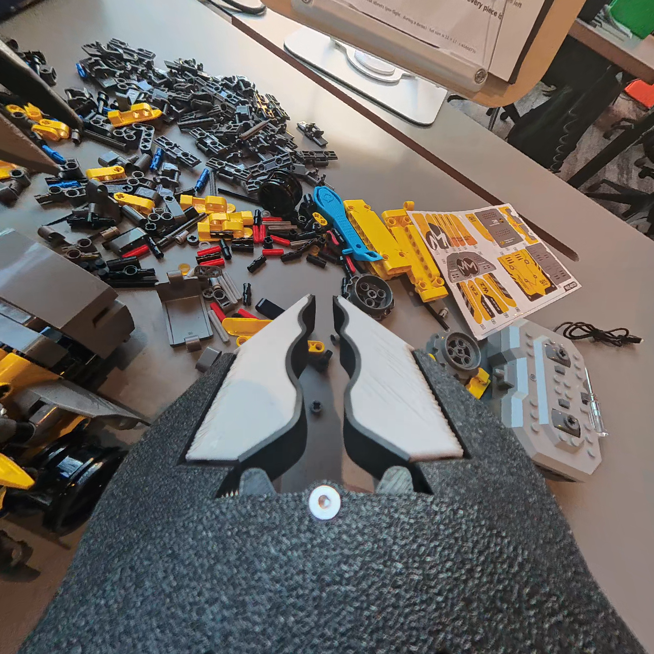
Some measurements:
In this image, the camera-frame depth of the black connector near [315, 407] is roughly 17.0 cm.
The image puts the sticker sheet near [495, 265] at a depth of 27.8 cm.
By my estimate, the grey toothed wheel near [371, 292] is 20.9 cm from the camera.
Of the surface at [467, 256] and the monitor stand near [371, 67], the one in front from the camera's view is the surface at [467, 256].
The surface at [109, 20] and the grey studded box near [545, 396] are 52.5 cm apart.
